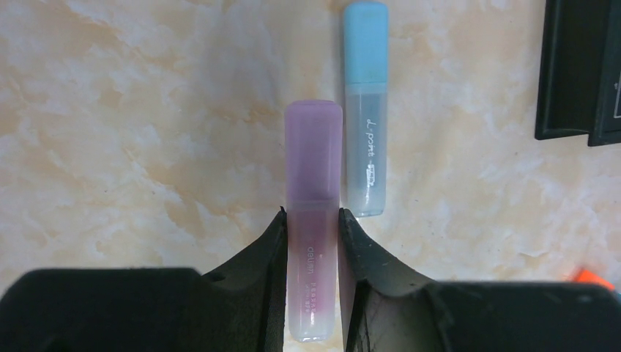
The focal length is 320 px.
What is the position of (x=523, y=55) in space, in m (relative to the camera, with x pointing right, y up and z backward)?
(0.134, 0.078, -0.202)

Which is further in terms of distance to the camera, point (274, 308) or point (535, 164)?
point (535, 164)

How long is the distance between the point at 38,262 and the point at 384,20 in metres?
0.227

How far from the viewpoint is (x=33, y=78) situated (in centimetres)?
15.2

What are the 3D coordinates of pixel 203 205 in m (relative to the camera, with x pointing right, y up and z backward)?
(-0.065, -0.017, -0.183)

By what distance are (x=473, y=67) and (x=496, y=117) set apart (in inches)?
1.51

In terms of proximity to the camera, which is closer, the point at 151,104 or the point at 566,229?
the point at 151,104

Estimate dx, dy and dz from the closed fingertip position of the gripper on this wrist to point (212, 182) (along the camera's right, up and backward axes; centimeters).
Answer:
(-5.9, 1.5, -3.2)

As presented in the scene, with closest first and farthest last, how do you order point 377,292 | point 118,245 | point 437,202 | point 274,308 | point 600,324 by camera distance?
1. point 600,324
2. point 377,292
3. point 274,308
4. point 118,245
5. point 437,202

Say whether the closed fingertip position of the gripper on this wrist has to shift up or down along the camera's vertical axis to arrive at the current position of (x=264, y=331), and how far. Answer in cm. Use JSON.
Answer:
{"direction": "down", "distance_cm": 1.7}

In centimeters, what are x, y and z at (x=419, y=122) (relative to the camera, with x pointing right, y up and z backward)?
(6.5, 3.3, -19.8)

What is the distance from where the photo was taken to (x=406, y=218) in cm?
21.2

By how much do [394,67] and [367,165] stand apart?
60mm

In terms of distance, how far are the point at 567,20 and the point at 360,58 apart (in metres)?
0.138

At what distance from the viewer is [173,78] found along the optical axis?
0.164 meters

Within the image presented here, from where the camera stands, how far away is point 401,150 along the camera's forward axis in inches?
7.87

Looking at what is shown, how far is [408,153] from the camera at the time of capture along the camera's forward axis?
0.201 metres

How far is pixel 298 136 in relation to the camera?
127mm

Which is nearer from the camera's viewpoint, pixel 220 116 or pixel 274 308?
pixel 274 308

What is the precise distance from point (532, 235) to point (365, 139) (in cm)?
16.4

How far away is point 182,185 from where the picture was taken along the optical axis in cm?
17.8

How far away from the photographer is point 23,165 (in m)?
0.159

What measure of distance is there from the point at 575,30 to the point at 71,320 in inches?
10.15

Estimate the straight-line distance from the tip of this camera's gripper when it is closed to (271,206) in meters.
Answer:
0.049

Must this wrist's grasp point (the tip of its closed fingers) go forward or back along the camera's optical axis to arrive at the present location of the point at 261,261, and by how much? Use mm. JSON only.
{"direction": "back", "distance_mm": 62}

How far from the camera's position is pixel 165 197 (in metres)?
0.177

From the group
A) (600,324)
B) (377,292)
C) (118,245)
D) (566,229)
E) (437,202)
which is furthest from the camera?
(566,229)
